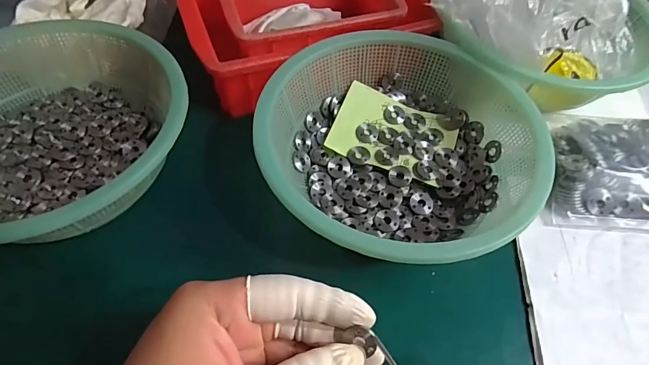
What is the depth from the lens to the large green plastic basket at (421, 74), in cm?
29.0
